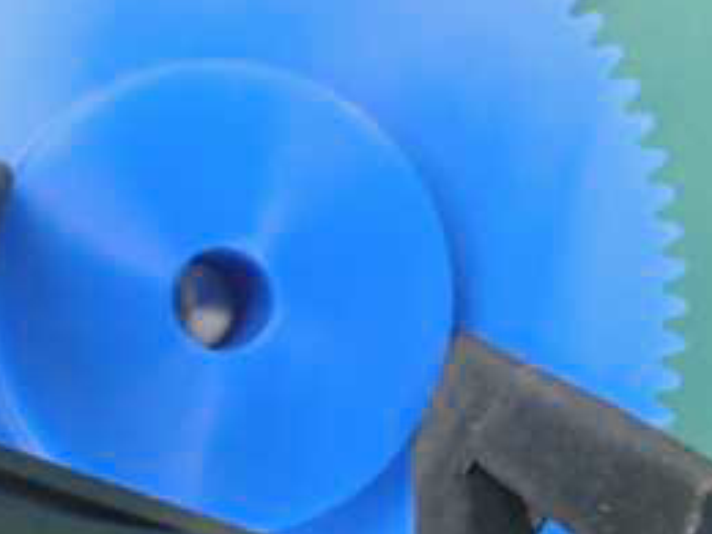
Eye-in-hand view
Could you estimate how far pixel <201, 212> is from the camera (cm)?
16.2 cm
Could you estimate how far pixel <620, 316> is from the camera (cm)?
18.1 cm
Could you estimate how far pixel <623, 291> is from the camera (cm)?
18.0 cm
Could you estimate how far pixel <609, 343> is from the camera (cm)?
18.3 cm
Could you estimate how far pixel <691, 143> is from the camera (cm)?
30.3 cm
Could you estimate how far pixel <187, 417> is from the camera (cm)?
16.9 cm
